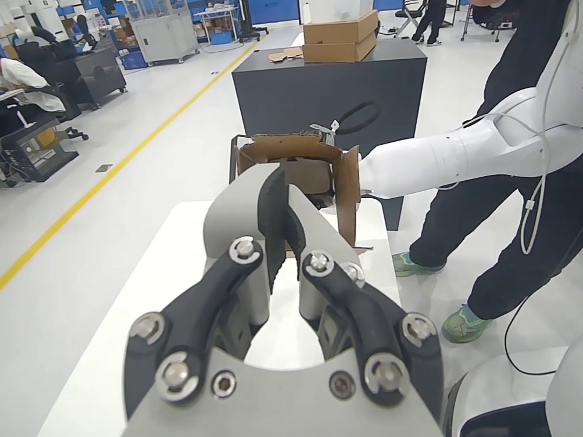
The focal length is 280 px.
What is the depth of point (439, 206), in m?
0.997
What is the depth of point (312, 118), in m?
1.143
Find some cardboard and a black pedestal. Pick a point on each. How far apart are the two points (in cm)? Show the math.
Cardboard: at (314, 53), depth ~ 103.8 cm
Black pedestal: at (281, 97), depth ~ 111.6 cm
Offset across the image ~ 19.4 cm
Depth offset = 111.6 - 103.8 = 7.8 cm
Distance = sqrt(offset across the image**2 + depth offset**2) = sqrt(19.4**2 + 7.8**2) = 20.9 cm
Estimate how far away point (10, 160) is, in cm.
224.2
